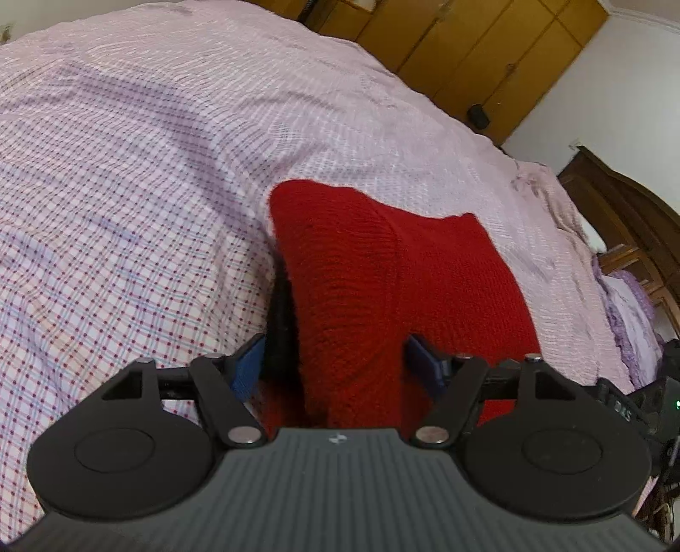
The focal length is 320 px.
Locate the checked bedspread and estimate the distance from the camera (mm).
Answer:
(128, 212), 178 mm

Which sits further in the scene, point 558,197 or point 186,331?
point 558,197

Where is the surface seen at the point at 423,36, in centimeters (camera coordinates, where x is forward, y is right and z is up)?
(199.4, 68.7, 192.0)

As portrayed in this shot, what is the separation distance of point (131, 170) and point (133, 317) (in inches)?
4.83

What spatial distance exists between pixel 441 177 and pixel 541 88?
109.39 inches

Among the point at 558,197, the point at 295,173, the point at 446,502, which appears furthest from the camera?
the point at 558,197

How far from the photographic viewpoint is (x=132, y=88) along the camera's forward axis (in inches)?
8.40

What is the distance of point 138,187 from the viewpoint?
7.54 inches

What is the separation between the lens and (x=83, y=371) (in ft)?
0.365

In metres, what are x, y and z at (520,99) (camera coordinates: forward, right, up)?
(2.255, 1.663, 1.586)

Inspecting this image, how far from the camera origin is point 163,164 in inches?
8.50

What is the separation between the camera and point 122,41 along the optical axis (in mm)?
303

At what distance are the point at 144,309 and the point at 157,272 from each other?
0.090ft

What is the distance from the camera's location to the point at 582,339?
49.9cm

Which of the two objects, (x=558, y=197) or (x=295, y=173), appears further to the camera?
(x=558, y=197)

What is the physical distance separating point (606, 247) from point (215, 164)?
5.837 feet

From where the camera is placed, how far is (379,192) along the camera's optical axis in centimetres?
37.6

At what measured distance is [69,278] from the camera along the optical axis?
0.430 ft

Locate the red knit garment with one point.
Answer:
[383, 272]
